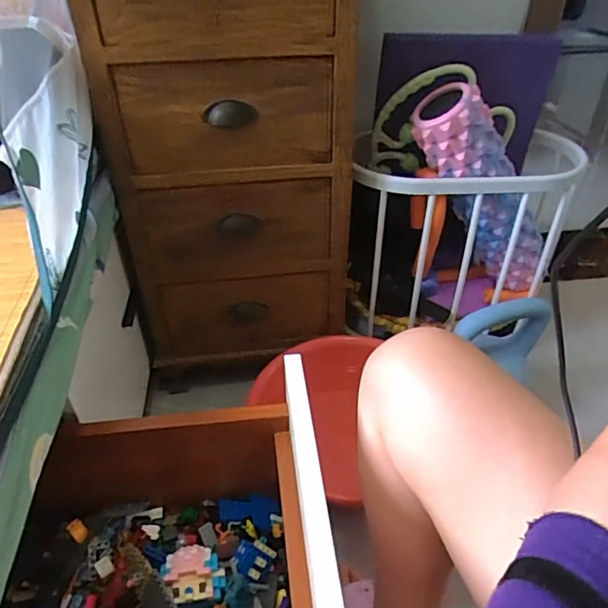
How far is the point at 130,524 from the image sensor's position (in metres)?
0.633

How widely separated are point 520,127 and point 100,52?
72.1 cm

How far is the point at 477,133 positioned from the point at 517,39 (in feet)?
0.773

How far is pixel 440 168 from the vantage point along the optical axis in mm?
854

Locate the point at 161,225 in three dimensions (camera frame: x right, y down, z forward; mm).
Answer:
(-233, -128, 826)

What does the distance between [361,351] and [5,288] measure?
2.098 feet

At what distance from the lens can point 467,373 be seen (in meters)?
0.478

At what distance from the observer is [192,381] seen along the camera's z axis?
1034 millimetres

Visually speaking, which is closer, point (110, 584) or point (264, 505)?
point (110, 584)

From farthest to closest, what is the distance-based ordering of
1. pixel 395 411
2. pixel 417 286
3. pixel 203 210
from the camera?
pixel 417 286 → pixel 203 210 → pixel 395 411

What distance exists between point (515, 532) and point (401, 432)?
0.415 ft

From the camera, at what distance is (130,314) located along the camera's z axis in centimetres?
92.2

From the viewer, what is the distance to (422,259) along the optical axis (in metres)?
0.959

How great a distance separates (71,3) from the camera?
0.638 m

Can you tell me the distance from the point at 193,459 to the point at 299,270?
0.403 meters

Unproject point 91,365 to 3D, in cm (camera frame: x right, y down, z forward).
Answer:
(-39.8, 11.4, 94.6)

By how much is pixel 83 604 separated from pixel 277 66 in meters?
0.705

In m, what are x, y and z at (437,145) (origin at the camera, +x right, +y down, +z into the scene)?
(0.214, -0.255, 0.815)

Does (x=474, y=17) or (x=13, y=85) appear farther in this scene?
(x=474, y=17)

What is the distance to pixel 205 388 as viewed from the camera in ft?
3.467

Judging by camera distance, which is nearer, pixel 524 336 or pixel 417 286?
pixel 524 336

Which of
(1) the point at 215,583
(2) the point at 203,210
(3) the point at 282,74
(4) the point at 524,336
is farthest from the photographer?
(4) the point at 524,336

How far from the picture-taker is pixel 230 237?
0.843m
